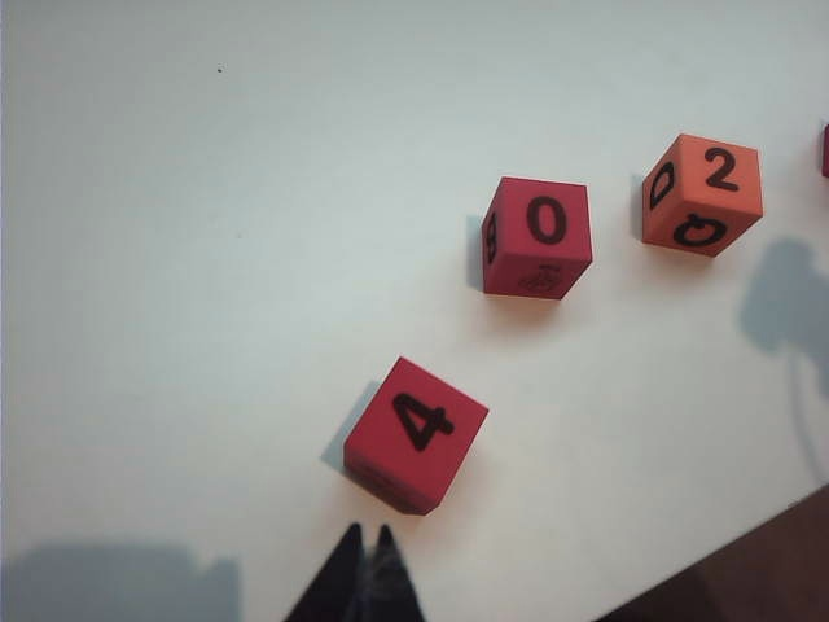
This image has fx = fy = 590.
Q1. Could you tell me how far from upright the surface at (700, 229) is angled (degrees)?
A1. 0°

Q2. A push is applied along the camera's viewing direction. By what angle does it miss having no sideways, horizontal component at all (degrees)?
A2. 25°

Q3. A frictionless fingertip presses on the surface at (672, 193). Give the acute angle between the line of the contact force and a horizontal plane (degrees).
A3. 1°

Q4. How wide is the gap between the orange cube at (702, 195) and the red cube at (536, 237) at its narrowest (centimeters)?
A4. 5.8 centimeters

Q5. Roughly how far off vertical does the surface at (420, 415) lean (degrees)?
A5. 90°

